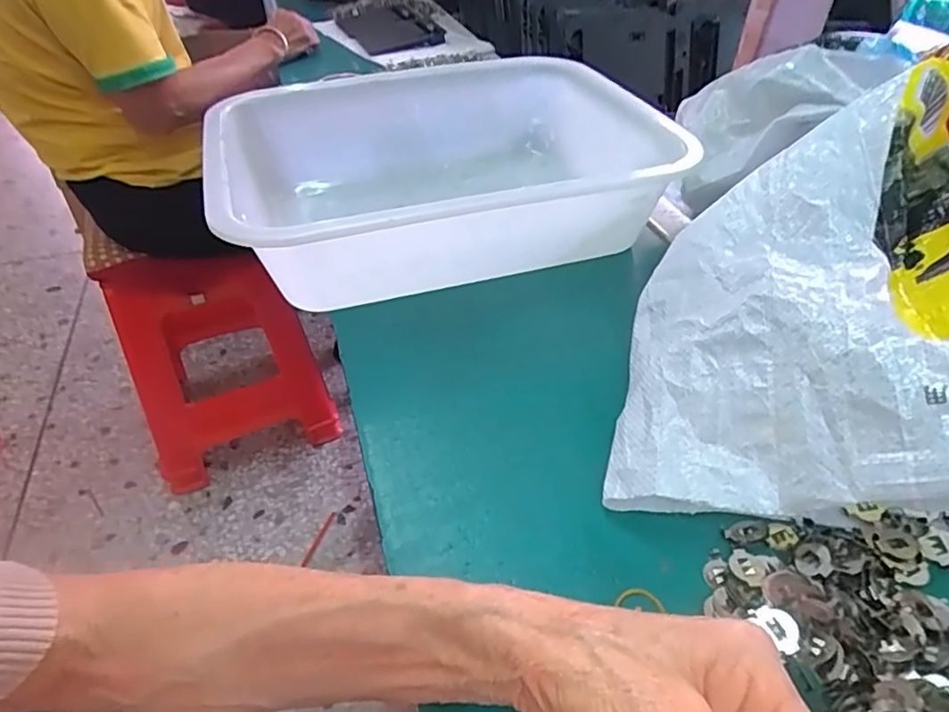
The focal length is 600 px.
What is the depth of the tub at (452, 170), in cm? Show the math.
Endpoints: (204, 212), (700, 144)
Actual size: about 44.6 cm
Size in pixels = sqrt((700 - 204)^2 + (212 - 144)^2) = 501 px
Distance from the camera = focal length * actual size / size in pixels = 600 * 44.6 / 501 = 53.4 cm
